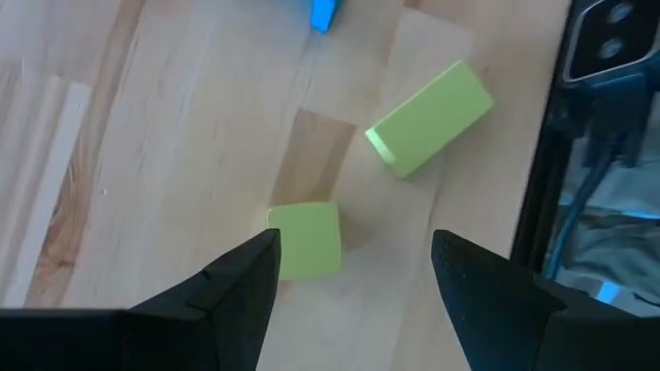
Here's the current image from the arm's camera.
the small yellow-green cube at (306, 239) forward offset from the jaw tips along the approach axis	2.9 centimetres
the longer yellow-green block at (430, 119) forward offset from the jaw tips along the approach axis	6.5 centimetres
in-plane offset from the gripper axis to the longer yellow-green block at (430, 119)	Right by 3.7 centimetres, then up by 3.2 centimetres
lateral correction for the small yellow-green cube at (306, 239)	Left
